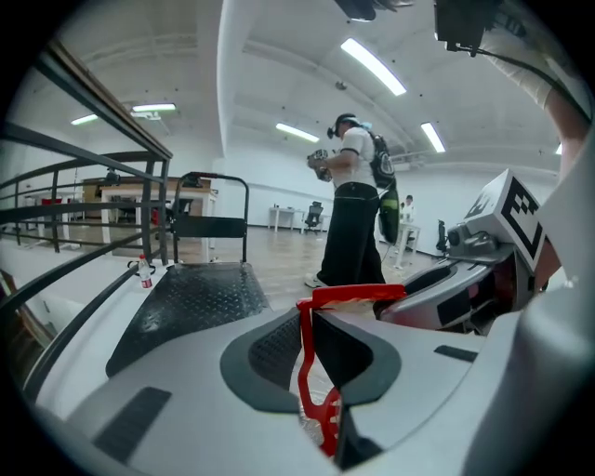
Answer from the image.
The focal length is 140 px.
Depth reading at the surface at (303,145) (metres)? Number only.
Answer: 4.75
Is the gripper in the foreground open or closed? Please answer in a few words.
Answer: Partly open
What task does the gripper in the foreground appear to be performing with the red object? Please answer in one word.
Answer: Grasping
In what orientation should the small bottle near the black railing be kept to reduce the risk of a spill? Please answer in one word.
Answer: Upright
